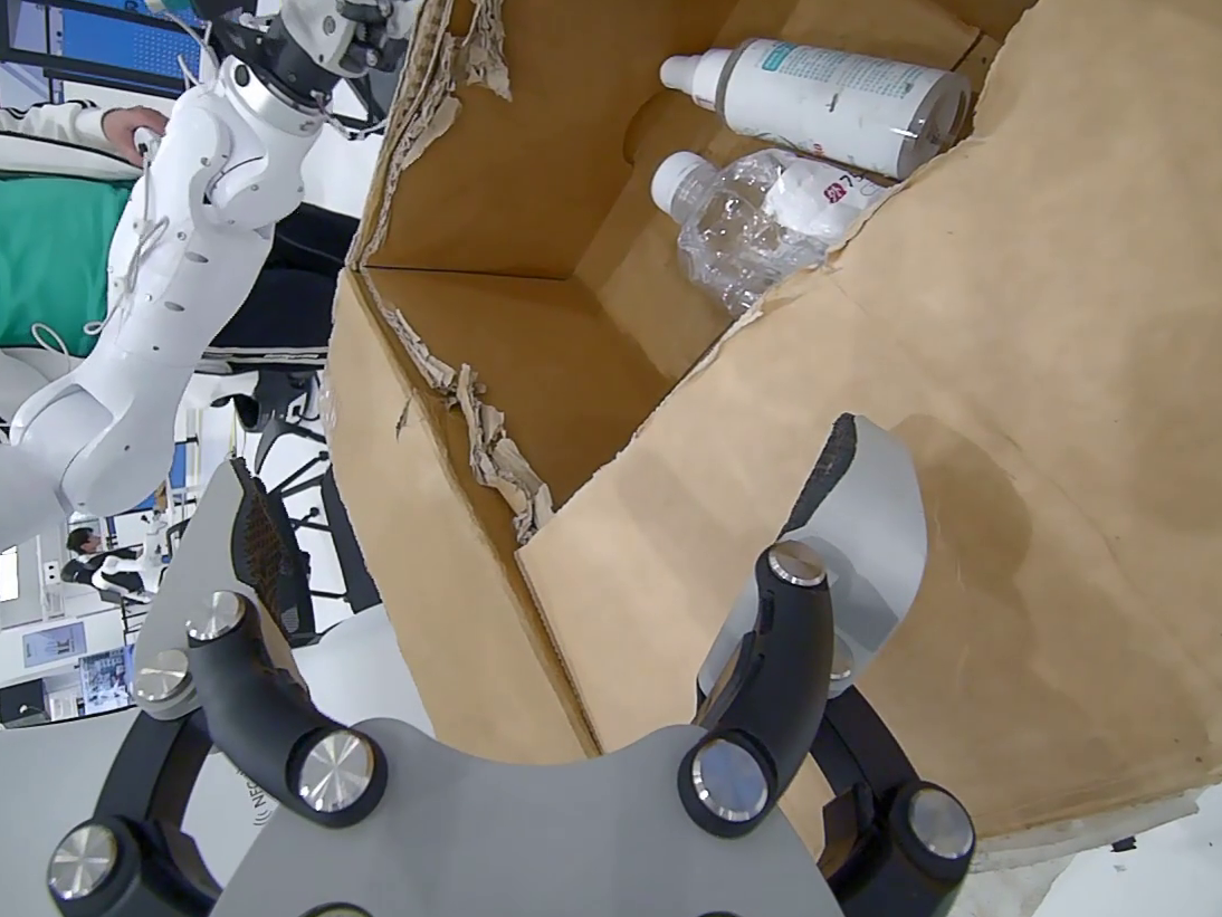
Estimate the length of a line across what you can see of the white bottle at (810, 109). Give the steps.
Real span ≈ 4.1 cm
Opposite edges: (803, 150), (822, 48)
Span in the image = √((822 − 803)² + (150 − 48)²) = 104 px
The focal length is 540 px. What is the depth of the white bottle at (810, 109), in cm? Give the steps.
Distance from the camera = focal length × real span / span in the image = 540 × 4.1 / 104 = 21.3 cm
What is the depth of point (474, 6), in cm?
20.7
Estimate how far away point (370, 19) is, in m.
0.342
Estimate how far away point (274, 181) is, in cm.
43.0
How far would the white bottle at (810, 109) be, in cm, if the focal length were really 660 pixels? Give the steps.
Distance from the camera = focal length × real span / span in the image = 660 × 4.1 / 104 = 26.0 cm
